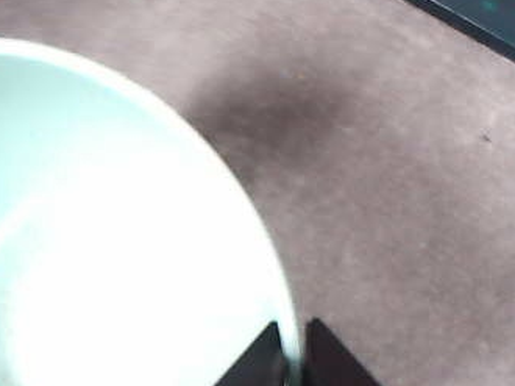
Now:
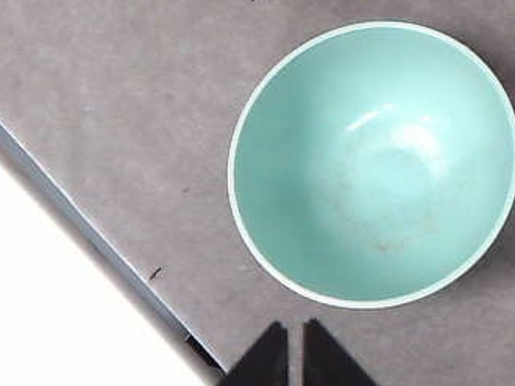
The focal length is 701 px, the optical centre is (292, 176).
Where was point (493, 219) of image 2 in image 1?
out of view
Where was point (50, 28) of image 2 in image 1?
out of view
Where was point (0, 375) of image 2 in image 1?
out of view
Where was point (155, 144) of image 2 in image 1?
out of view
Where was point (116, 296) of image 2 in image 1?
out of view
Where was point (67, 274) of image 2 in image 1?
out of view
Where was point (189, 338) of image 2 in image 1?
out of view
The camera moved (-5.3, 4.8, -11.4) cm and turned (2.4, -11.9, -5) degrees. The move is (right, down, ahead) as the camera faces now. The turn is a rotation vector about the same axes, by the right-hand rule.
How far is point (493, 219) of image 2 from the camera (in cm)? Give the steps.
In image 1: out of view, so can't triangulate
Estimated depth ≈ 26.6 cm
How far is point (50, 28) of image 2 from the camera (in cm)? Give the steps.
In image 1: out of view, so can't triangulate
Estimated depth ≈ 42.7 cm
